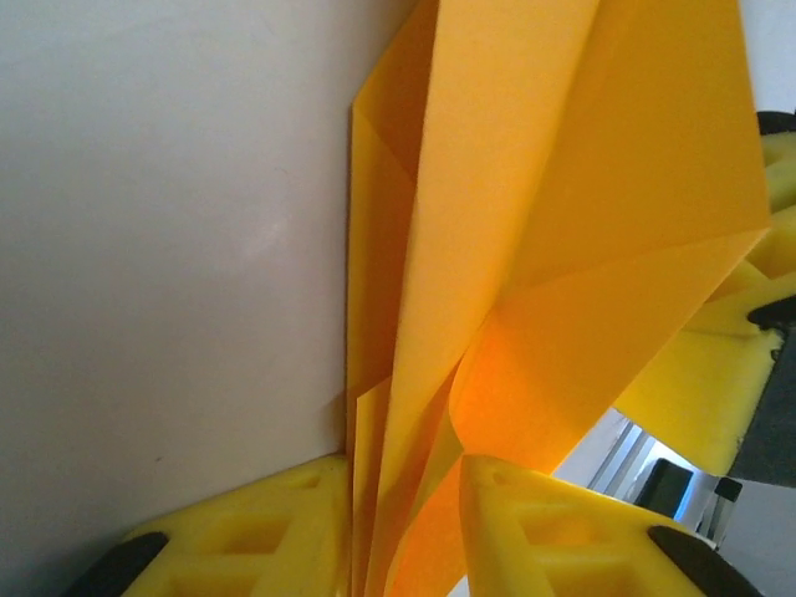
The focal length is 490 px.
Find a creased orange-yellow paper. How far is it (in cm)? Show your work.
Position in the image: (556, 164)
Endpoints: (348, 297), (705, 297)
Apparent span = 705 - 348 = 357 px
True span ~ 5.6 cm
Depth = focal length * true span / apparent span = 490 * 5.6 / 357 = 7.7 cm
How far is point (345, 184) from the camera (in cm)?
7.3
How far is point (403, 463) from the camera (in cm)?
8.6
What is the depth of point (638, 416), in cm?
9.5
